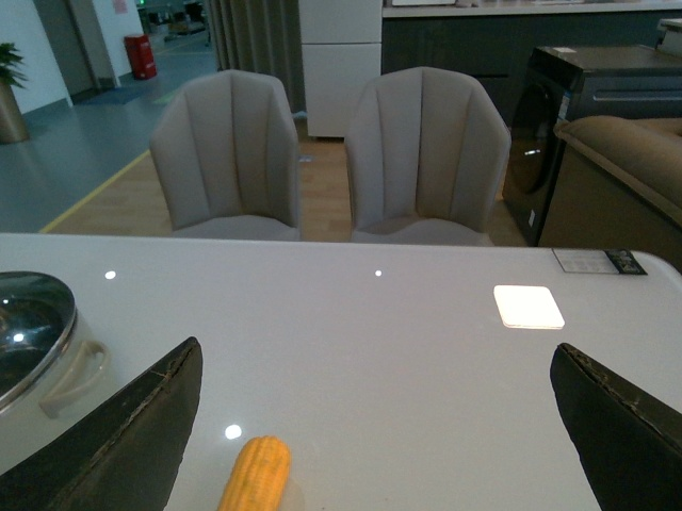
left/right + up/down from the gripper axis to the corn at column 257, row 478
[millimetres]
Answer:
Move 82 millimetres left and 282 millimetres down.
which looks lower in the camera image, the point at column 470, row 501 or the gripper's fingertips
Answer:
In the camera image, the point at column 470, row 501 appears lower than the gripper's fingertips.
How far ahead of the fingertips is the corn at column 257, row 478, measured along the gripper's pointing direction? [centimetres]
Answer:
Roughly 14.9 centimetres ahead of the tips.
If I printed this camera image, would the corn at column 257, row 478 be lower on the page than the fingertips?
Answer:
Yes.
